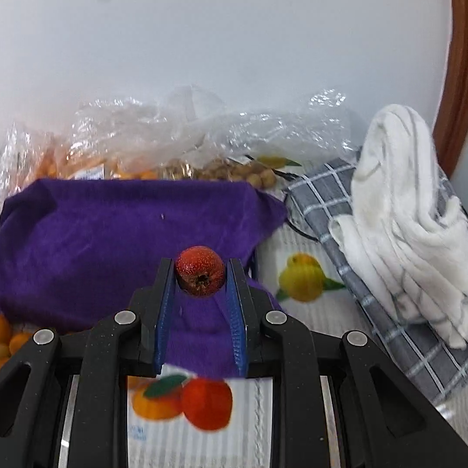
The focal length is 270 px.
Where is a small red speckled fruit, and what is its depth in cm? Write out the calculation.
Position in the image: (200, 271)
Opposite edges: (200, 245), (200, 297)
Size in pixels = 297 - 245 = 52 px
Physical size ~ 2.3 cm
Depth = focal length * physical size / size in pixels = 270 * 2.3 / 52 = 11.9 cm
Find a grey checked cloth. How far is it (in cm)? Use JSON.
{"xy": [330, 198], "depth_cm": 29.7}
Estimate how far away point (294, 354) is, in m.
0.058
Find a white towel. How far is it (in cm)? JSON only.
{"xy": [409, 224], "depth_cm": 19.1}
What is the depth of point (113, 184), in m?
0.360
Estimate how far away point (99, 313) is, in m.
0.239
